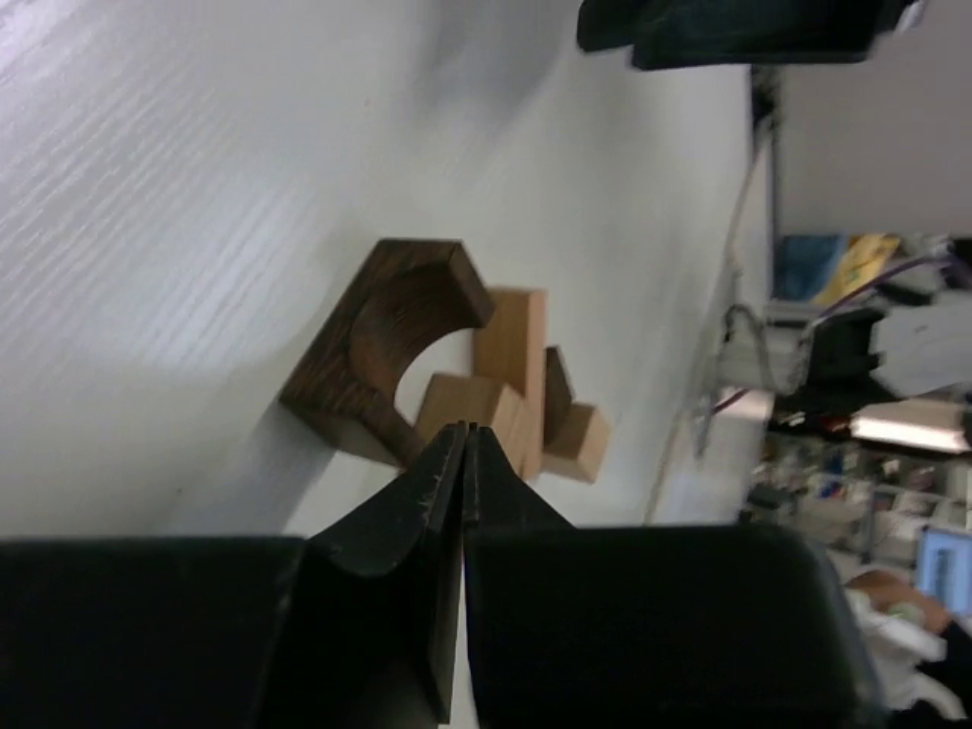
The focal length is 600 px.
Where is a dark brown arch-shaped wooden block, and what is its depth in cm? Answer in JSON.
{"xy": [416, 292], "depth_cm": 17.1}
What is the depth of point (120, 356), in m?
0.117
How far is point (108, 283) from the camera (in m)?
0.113
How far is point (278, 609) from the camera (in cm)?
3.7
